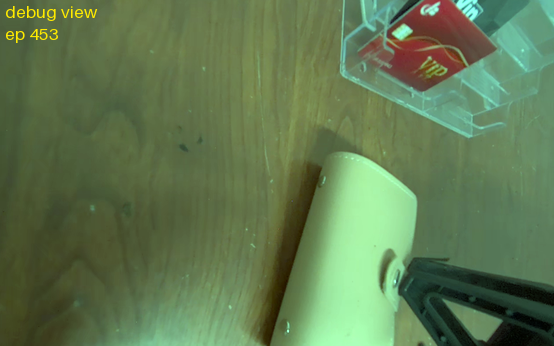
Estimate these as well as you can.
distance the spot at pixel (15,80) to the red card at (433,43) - 219 mm
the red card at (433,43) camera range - 199 mm
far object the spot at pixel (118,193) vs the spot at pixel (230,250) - The spot at pixel (230,250)
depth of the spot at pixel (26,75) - 104 mm
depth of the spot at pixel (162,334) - 122 mm
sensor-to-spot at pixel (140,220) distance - 120 mm
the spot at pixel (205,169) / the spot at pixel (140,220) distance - 35 mm
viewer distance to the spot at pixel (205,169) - 138 mm
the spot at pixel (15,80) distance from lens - 102 mm
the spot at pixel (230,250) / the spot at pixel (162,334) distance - 44 mm
